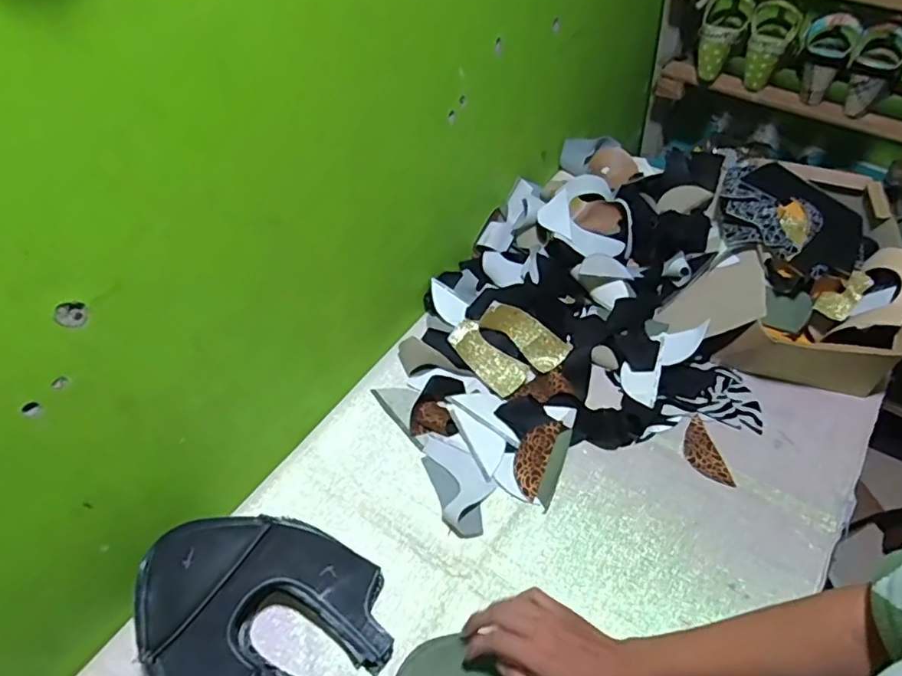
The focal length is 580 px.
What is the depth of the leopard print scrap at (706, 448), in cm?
72.7
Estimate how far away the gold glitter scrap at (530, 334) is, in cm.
79.0
